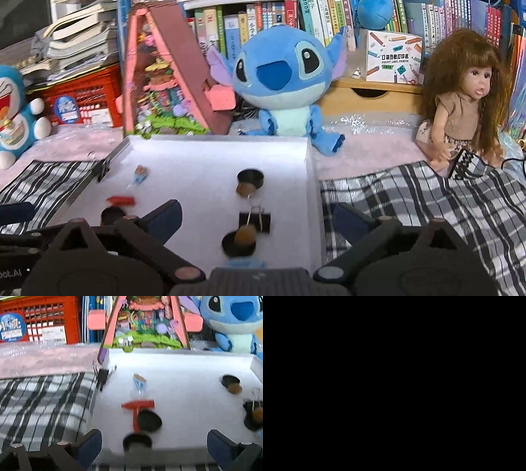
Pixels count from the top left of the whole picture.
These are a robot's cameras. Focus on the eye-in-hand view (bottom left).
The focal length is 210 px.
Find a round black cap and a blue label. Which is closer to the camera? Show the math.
Round black cap: pixel (137, 441), depth ~ 23.4 cm
Blue label: pixel (140, 382), depth ~ 33.4 cm
Comparison: 23.4 < 33.4
Closer to the camera: round black cap
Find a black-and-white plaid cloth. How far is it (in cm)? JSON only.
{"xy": [16, 406], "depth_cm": 27.1}
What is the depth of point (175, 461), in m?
0.213
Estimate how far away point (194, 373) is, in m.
0.378
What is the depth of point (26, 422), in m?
0.245
